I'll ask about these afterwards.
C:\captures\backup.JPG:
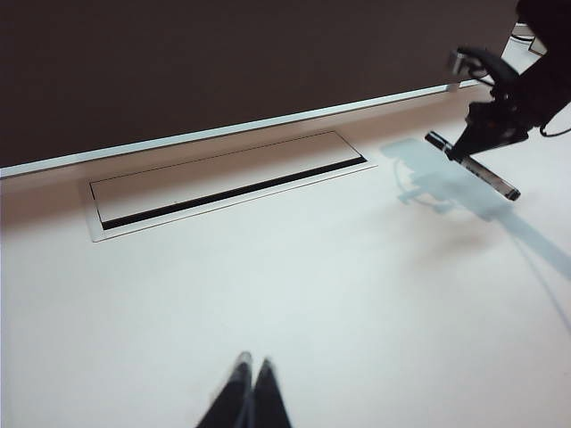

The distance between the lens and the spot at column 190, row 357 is 357 mm.
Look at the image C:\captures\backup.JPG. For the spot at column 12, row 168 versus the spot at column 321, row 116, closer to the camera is the spot at column 12, row 168.
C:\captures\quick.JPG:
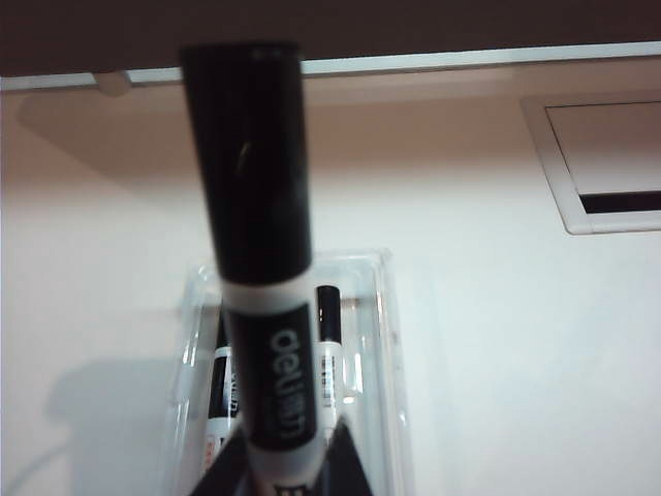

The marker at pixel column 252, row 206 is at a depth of 57 mm.
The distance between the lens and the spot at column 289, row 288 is 64 mm.
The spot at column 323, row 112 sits 343 mm from the camera.
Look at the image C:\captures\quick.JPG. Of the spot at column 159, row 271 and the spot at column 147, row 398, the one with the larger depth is the spot at column 159, row 271.
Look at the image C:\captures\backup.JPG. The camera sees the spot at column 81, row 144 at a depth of 513 mm.
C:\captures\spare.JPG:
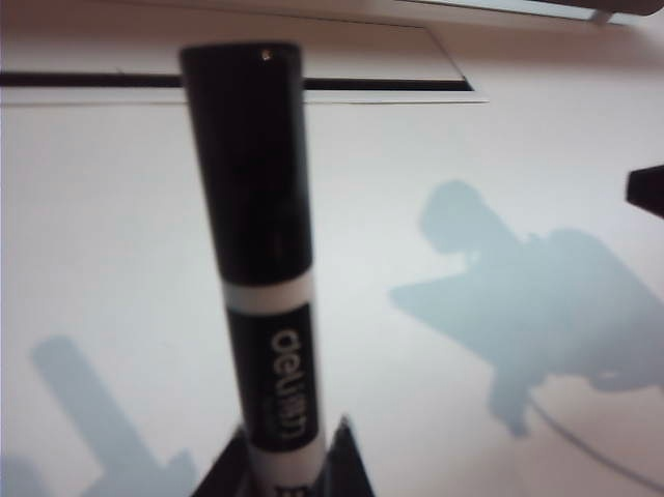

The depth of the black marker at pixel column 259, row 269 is 63 mm.
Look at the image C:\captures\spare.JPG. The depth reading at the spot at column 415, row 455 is 215 mm.
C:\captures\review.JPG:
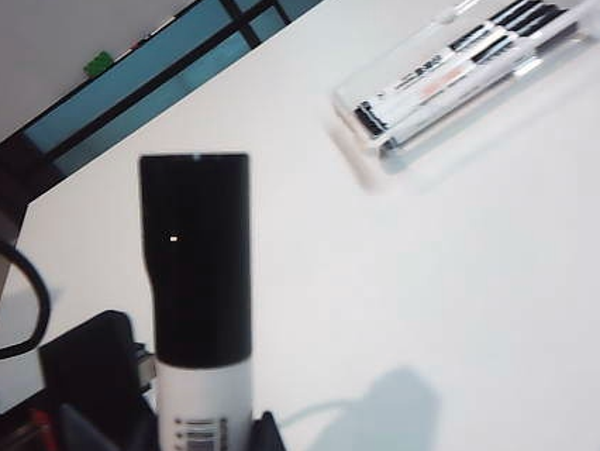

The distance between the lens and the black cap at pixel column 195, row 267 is 89 mm.
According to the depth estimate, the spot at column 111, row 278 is 530 mm from the camera.
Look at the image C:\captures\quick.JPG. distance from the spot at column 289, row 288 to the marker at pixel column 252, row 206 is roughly 13 mm
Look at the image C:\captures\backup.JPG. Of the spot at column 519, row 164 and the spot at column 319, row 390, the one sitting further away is the spot at column 519, row 164.
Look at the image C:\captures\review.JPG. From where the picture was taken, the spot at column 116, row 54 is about 2350 mm away.
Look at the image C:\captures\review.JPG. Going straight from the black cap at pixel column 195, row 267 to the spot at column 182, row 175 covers 13 mm.
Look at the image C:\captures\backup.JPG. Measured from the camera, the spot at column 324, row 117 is 699 mm away.
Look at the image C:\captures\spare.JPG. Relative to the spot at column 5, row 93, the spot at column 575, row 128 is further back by 181 mm.
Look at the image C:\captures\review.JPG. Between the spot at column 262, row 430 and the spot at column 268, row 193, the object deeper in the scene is the spot at column 268, row 193.
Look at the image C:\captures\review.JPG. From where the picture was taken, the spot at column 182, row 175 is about 87 mm away.
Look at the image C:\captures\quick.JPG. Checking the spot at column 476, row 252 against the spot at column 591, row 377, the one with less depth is the spot at column 591, row 377.
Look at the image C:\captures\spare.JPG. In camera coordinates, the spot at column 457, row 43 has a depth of 466 mm.
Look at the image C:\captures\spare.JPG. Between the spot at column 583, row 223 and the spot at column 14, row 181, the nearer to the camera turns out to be the spot at column 14, row 181.
